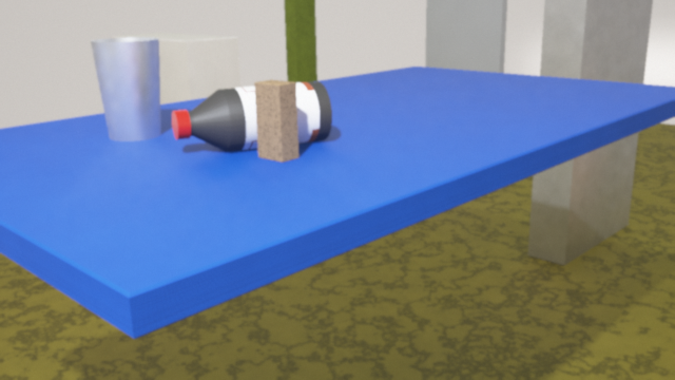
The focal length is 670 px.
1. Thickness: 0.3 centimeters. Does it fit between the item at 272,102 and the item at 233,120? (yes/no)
yes
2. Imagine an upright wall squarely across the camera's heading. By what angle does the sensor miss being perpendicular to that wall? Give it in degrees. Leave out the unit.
73
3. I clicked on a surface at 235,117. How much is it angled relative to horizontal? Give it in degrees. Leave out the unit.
76
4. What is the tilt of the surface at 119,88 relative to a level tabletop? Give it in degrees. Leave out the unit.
86
